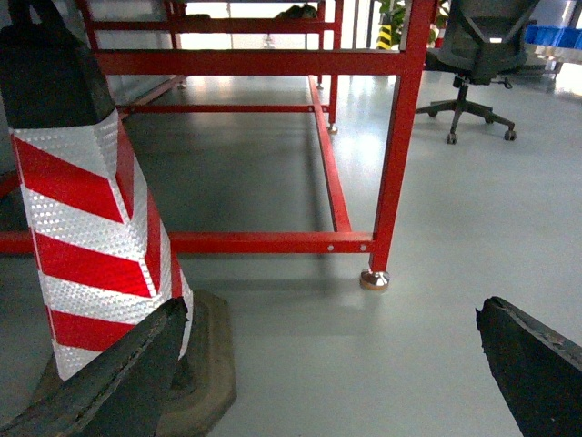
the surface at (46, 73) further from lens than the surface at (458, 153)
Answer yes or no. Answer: No.
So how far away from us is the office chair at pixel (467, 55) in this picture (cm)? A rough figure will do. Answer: 181cm.
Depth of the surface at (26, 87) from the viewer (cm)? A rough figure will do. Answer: 43cm.
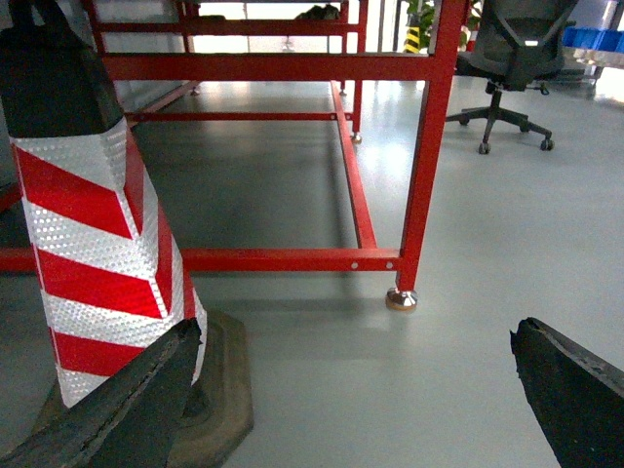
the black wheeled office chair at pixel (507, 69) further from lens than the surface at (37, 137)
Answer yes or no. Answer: Yes.
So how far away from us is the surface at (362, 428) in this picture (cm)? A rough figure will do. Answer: 69cm.
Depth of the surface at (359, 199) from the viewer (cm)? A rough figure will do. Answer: 113cm.
